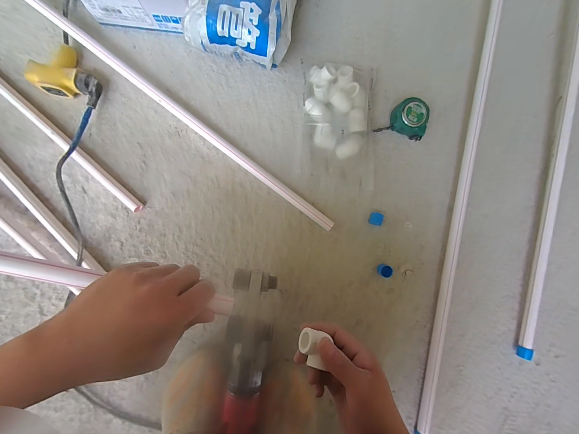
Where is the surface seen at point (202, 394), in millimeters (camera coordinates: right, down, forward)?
(-142, 290, 419)

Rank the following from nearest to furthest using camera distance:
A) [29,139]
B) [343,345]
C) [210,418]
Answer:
[343,345] → [210,418] → [29,139]

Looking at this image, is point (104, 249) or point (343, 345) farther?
point (104, 249)

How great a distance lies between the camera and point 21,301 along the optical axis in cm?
46.6

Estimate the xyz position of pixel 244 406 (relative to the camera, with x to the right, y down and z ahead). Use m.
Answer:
(-0.067, 0.286, 0.387)

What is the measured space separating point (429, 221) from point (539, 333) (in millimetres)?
315

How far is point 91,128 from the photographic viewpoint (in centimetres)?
48.0

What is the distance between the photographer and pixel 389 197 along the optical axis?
49.8 centimetres

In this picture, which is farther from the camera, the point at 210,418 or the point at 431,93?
the point at 431,93

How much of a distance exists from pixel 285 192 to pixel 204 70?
28.9cm

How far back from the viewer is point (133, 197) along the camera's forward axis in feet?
1.569

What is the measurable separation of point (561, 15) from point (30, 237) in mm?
1130

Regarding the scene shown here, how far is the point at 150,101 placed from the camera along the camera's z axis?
492 millimetres

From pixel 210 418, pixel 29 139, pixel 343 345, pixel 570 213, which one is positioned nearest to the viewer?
pixel 343 345

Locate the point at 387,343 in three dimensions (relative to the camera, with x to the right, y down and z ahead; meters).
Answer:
(0.186, 0.240, 0.486)

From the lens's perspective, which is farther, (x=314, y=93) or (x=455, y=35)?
(x=455, y=35)

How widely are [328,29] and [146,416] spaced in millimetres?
817

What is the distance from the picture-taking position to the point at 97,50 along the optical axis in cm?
47.4

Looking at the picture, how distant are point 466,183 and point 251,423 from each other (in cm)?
55.8

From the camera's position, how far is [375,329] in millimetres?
485

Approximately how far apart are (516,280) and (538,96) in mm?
374

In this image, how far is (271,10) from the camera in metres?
0.388

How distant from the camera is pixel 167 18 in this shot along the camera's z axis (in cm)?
46.6
